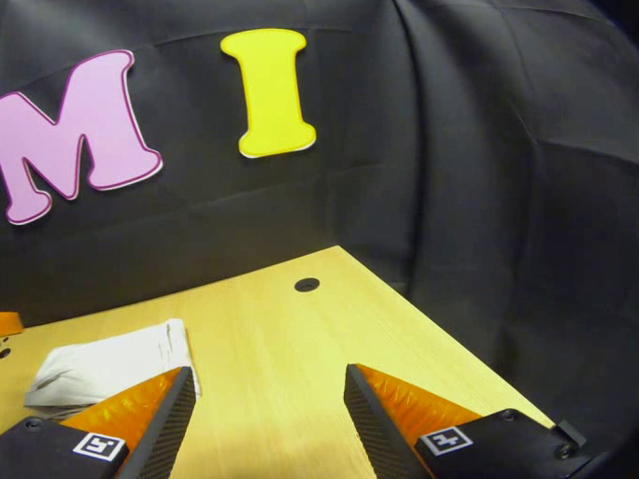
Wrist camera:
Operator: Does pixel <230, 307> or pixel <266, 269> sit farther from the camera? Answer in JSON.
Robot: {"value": "pixel <266, 269>"}
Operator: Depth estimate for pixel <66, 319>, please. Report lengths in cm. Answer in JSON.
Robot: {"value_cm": 56.6}
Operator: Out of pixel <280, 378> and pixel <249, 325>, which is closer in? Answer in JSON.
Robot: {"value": "pixel <280, 378>"}
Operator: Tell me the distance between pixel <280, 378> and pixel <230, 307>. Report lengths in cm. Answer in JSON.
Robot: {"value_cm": 24.1}
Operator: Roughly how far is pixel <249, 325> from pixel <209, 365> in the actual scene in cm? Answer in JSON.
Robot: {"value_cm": 12.0}
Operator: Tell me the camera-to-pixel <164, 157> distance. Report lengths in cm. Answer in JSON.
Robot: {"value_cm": 50.2}
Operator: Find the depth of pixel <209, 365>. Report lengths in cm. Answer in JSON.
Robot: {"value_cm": 42.9}
